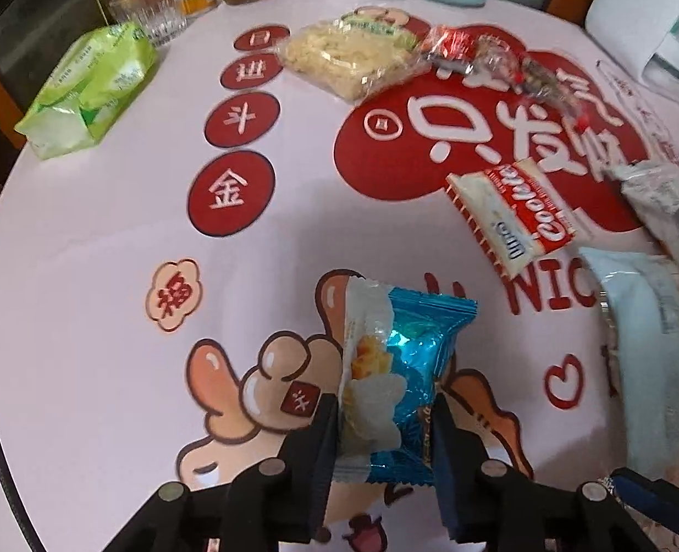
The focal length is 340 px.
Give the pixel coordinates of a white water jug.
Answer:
[671, 29]

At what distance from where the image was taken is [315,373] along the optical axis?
15.0cm

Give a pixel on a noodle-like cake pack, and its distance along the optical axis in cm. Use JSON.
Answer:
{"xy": [347, 57], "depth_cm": 20.5}

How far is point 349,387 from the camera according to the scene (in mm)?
108

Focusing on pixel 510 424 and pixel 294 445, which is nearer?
pixel 294 445

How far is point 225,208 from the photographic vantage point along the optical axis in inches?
7.34

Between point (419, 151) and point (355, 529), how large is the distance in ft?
0.703

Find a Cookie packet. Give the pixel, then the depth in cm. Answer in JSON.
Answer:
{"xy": [517, 216], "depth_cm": 16.5}

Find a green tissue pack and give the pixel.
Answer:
(87, 89)

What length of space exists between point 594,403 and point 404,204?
158 mm

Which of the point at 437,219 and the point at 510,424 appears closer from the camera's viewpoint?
the point at 510,424

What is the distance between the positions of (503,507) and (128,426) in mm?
174

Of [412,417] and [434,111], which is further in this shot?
[434,111]

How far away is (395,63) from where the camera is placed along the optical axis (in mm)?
205

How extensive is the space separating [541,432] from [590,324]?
72mm

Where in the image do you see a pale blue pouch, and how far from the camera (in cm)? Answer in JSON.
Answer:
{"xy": [655, 354], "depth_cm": 11.8}

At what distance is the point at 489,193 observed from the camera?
17.2 cm

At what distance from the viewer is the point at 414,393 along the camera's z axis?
0.339 feet

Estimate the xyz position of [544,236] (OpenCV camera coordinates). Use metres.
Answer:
(0.111, -0.025, 0.160)

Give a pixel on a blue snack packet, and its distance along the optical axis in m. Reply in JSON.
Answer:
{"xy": [395, 380], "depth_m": 0.105}

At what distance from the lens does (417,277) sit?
168 mm

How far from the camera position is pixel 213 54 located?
0.860ft

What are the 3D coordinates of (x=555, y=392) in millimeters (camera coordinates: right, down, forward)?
(112, 59, 142)
